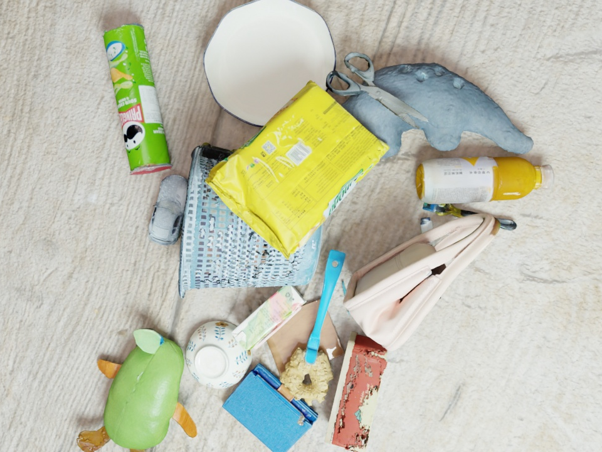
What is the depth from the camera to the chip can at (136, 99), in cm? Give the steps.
Opposite edges: (121, 26), (152, 173)
Actual size across the view ~ 24.5 cm
Apparent size = sqrt((152 - 121)**2 + (173 - 26)**2) = 150 px
Focal length ~ 580 px
Depth = focal length * actual size / apparent size = 580 * 24.5 / 150 = 94.7 cm
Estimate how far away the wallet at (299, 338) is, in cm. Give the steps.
Opposite edges: (270, 351), (334, 325)
Actual size across the view ~ 11.3 cm
Apparent size = sqrt((334 - 270)**2 + (351 - 325)**2) = 69 px
Depth = focal length * actual size / apparent size = 580 * 11.3 / 69 = 95.0 cm
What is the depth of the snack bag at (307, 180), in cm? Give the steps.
Opposite edges: (346, 109), (244, 222)
Actual size across the view ~ 20.7 cm
Apparent size = sqrt((346 - 244)**2 + (222 - 109)**2) = 152 px
Depth = focal length * actual size / apparent size = 580 * 20.7 / 152 = 79.0 cm
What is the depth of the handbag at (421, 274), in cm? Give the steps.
Opposite edges: (486, 213), (375, 342)
Actual size across the view ~ 24.1 cm
Apparent size = sqrt((486 - 375)**2 + (342 - 213)**2) = 170 px
Depth = focal length * actual size / apparent size = 580 * 24.1 / 170 = 82.2 cm
